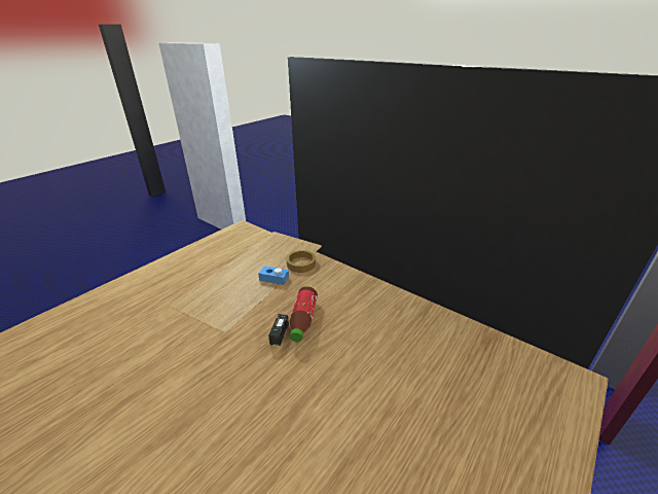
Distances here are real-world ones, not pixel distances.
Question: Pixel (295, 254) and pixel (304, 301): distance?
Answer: roughly 27.8 centimetres

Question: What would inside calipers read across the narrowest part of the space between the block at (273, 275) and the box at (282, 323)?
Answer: roughly 15.6 centimetres

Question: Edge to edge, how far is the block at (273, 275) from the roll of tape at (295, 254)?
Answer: roughly 3.0 centimetres

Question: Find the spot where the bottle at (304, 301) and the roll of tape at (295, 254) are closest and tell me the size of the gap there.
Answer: roughly 13.1 centimetres

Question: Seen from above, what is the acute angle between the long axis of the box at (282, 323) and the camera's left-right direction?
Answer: roughly 79 degrees

